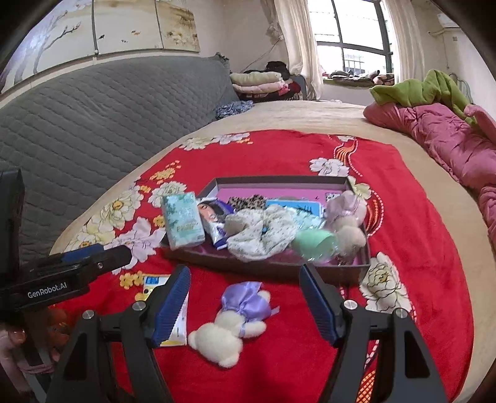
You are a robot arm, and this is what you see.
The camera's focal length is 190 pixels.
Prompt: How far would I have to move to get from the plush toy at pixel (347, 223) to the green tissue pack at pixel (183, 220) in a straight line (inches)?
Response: They're about 8.8 inches apart.

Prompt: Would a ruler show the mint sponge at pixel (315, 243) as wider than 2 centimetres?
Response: Yes.

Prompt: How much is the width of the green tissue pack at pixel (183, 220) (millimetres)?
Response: Roughly 53 millimetres.

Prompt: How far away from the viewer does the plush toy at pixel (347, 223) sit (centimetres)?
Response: It's about 22.7 centimetres away.

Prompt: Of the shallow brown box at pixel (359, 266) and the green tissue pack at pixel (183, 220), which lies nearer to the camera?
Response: The nearer one is the shallow brown box.

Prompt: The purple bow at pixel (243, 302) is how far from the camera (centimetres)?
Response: 19.5 centimetres from the camera.

